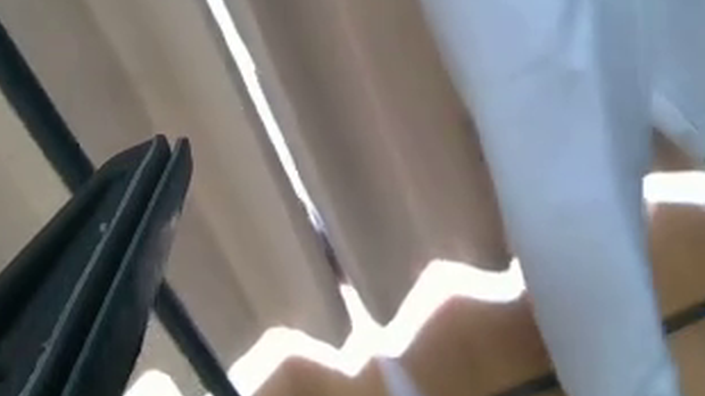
[request] Is the spot at pixel (x=374, y=119) at less than 44 in from the camera? True or false?
[reply] true
[request] How far away from the viewer does the spot at pixel (x=387, y=242) sit? (in inches)
[reply] 35.9 in
[request] The spot at pixel (x=387, y=242) is how far from the spot at pixel (x=180, y=105)? (in inches)
[reply] 12.1 in
[request] Which is nearer to us in this shot, the spot at pixel (x=412, y=171) or the spot at pixel (x=433, y=349)?
[reply] the spot at pixel (x=412, y=171)
